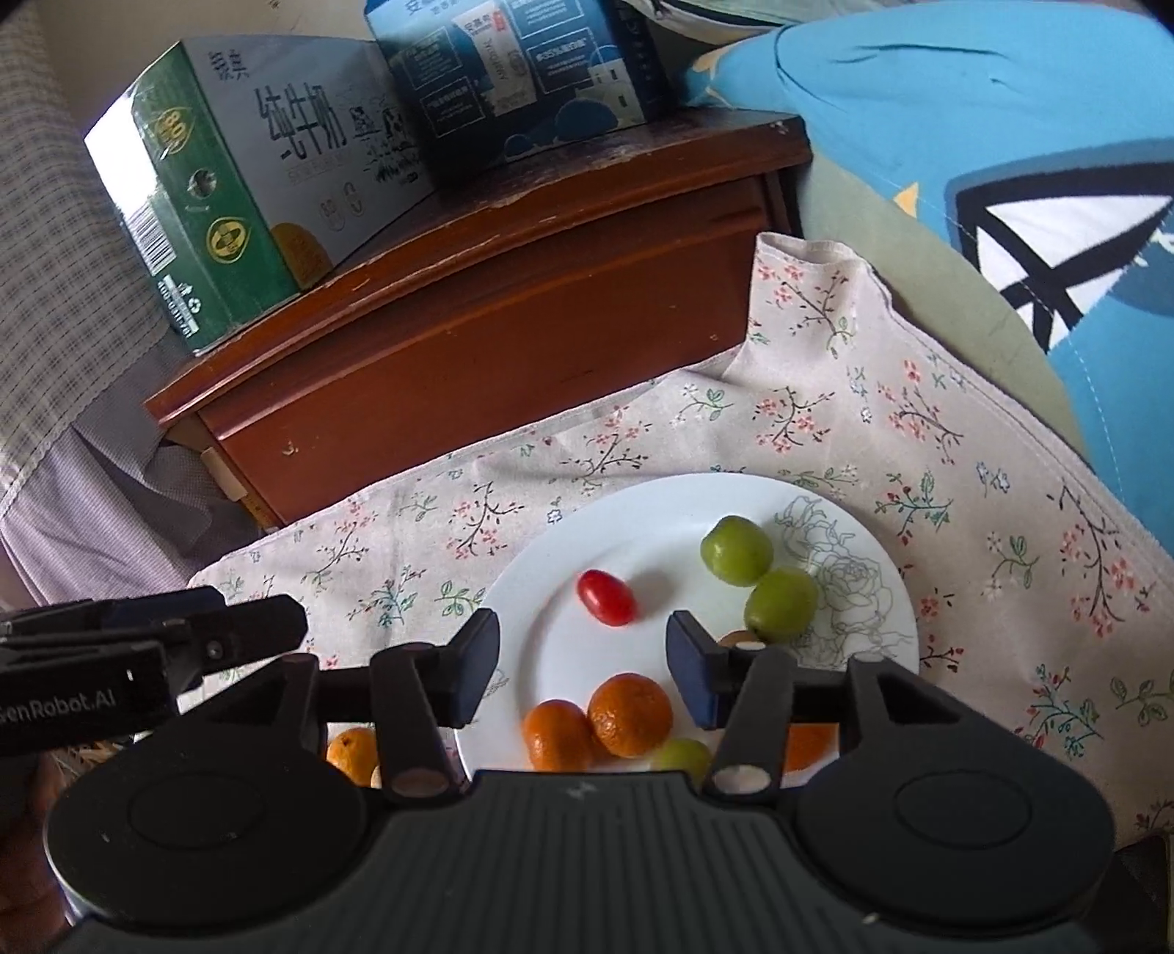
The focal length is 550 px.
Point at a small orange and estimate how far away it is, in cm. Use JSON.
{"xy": [629, 710], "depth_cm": 19.0}
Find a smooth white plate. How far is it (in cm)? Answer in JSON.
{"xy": [642, 534], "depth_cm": 28.4}
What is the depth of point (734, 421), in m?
0.322
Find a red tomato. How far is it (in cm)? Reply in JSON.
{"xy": [609, 601], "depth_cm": 24.6}
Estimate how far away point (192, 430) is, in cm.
53.4
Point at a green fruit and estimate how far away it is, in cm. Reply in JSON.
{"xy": [735, 551], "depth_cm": 23.3}
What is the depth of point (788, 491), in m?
0.261
